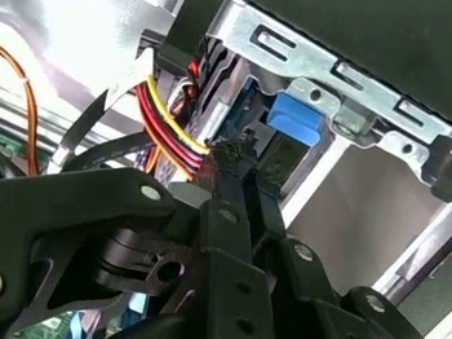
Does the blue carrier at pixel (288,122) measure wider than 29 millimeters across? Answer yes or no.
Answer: no
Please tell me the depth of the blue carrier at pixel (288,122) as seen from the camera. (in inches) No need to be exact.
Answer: 6
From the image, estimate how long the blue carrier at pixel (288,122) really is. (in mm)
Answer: 17
